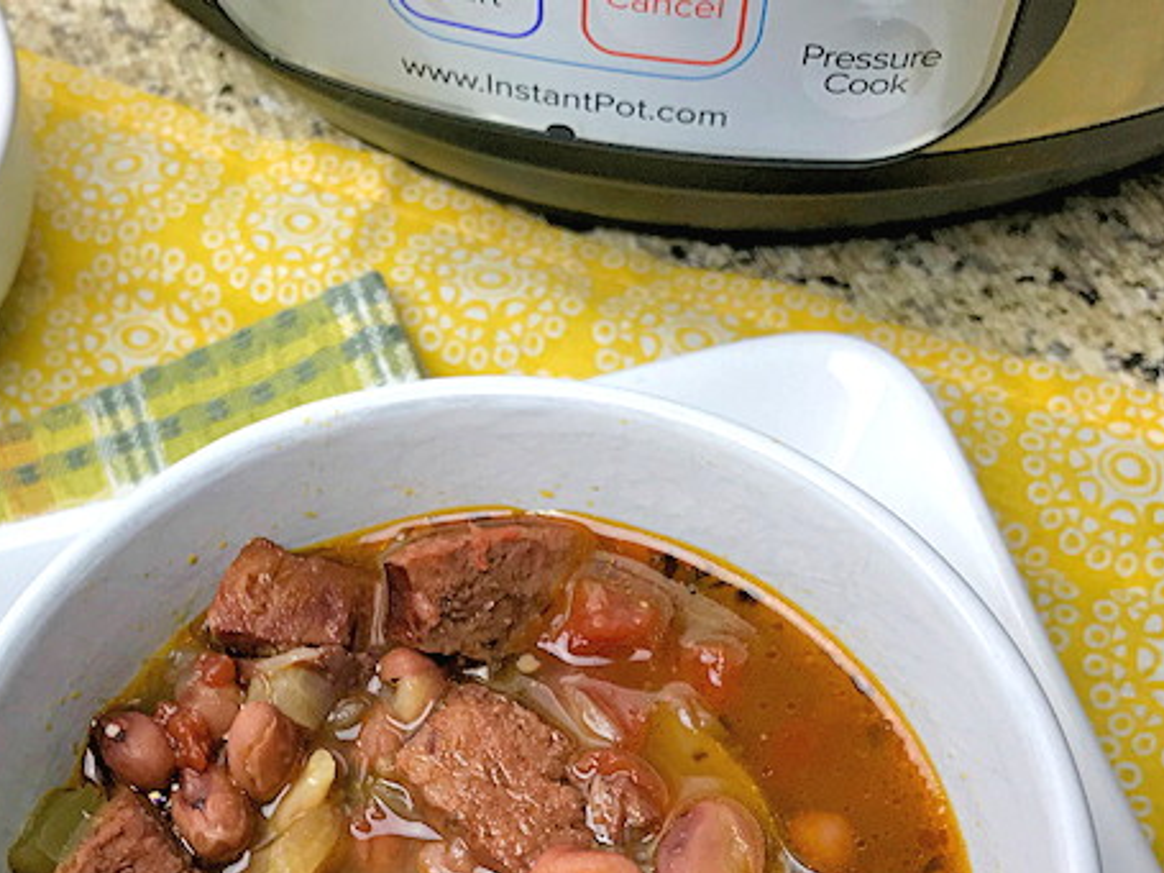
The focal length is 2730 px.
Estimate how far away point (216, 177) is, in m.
0.41
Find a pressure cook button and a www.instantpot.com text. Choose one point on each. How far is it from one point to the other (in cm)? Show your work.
Pressure cook button: pixel (871, 67), depth ≈ 32.2 cm
Www.instantpot.com text: pixel (564, 96), depth ≈ 33.7 cm
Difference across the image ≈ 3.5 cm
Depth difference = 33.7 − 32.2 = 1.5 cm
Straight-line distance = √(difference across the image² + depth difference²) = √(3.5² + 1.5²) = 3.8 cm
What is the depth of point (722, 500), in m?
0.30
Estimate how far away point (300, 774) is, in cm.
30.1
